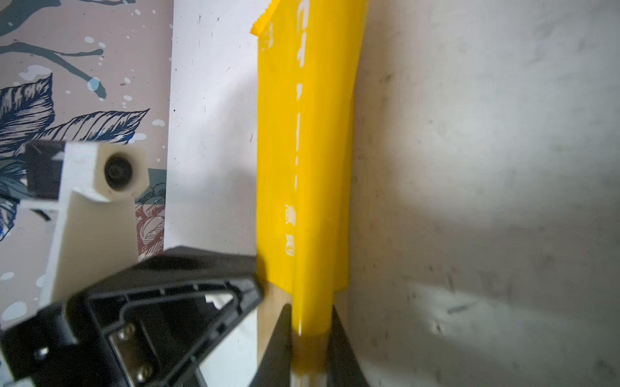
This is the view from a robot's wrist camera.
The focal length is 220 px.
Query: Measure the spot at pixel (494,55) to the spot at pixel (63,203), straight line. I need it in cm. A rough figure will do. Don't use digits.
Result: Nineteen centimetres
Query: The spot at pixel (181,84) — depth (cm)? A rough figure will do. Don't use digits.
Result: Forty-three centimetres
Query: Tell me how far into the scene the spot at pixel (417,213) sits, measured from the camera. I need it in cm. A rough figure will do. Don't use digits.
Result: Nine centimetres
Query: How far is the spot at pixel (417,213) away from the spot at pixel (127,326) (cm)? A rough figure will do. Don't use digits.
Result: Fifteen centimetres
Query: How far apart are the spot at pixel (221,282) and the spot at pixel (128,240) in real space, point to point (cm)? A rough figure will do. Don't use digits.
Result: Seven centimetres
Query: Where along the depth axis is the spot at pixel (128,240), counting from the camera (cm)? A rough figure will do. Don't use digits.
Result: Fourteen centimetres
